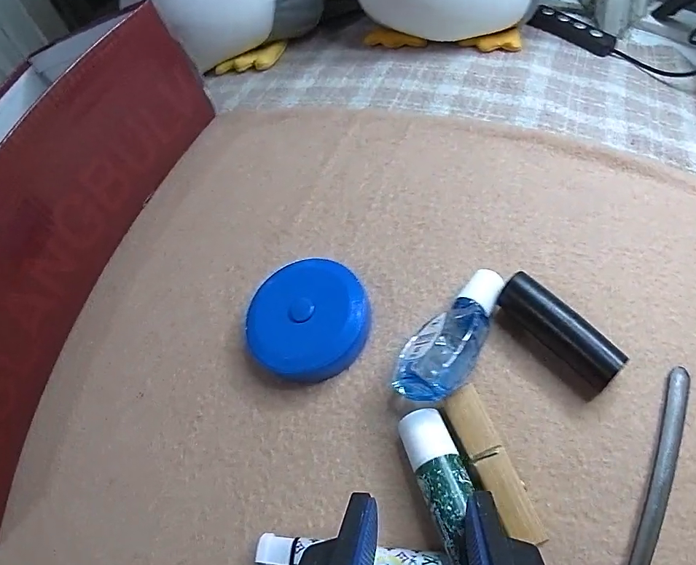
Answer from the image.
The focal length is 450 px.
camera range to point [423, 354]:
14.1 cm.
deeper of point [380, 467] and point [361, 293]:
Point [361, 293].
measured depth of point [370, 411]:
15.9 cm.
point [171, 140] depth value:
26.1 cm.
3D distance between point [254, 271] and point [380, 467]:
10.7 cm.
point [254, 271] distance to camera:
20.7 cm.
